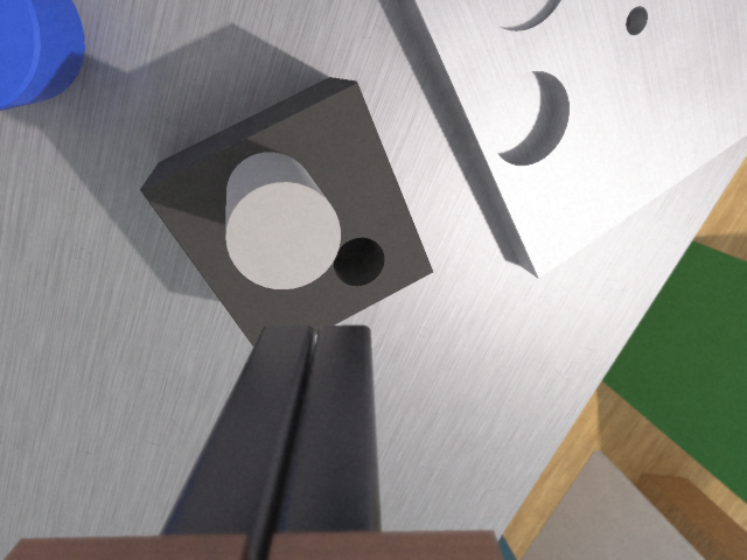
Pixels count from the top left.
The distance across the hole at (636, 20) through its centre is 1.2 centimeters.
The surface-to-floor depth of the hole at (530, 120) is 1.2 centimeters.
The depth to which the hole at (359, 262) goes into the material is 2.9 centimeters.
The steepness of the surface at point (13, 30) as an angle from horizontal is 0°.
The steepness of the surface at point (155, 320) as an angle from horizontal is 0°.
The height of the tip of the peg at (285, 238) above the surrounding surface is 4.5 centimeters.
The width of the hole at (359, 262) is 2.1 centimeters.
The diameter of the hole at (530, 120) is 4.2 centimeters.
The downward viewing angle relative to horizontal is 60°.
